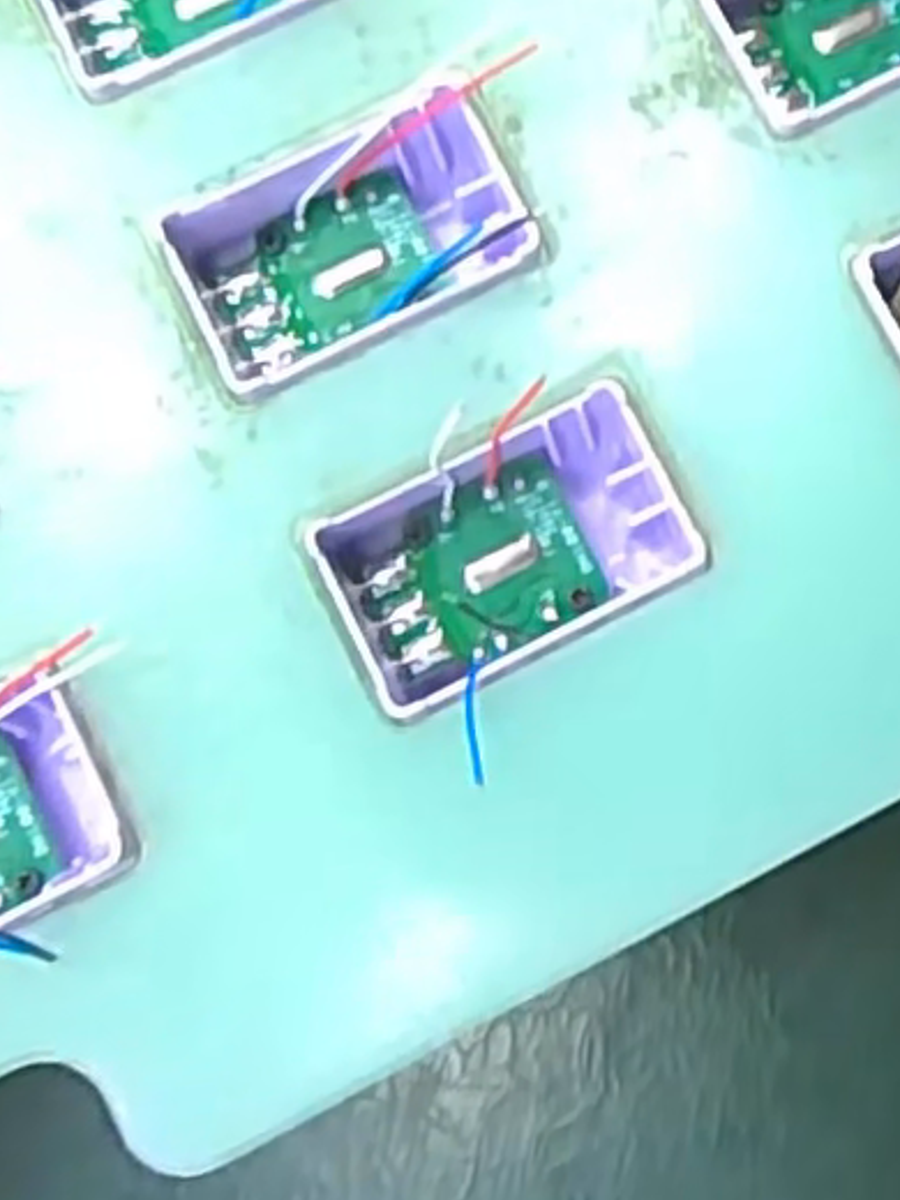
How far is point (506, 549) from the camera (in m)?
0.12
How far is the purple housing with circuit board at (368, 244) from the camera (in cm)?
13.3
